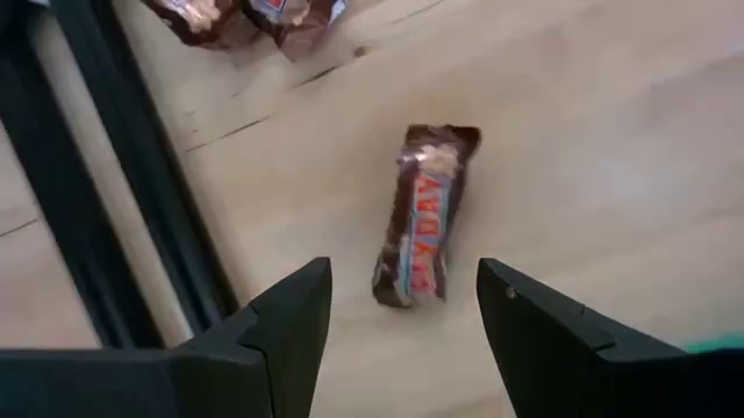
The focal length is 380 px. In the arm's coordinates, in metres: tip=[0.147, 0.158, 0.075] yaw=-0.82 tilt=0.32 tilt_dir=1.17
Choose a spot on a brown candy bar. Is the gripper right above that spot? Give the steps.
Brown candy bar: at (422, 216)
Where the gripper would land: (415, 247)
Error right in the image ≈ 0.004 m
Error up in the image ≈ 0.014 m
Image right, in the arm's axes = (cos(yaw), sin(yaw)) = (cos(-0.82), sin(-0.82)) = (0.682, -0.731)
Image up, in the arm's axes = (-sin(yaw), cos(yaw)) = (0.731, 0.682)
Move = error right × image right + error up × image up = 0.004 × (0.682, -0.731) + 0.014 × (0.731, 0.682) = (0.013, 0.007) m
New position = tip + move = (0.147, 0.158) + (0.013, 0.007) = (0.160, 0.165) m
Distance to move = √(0.013² + 0.007²) = 0.015 m
Lined up (within 0.02 m)? 0.015 < 0.02, so yes
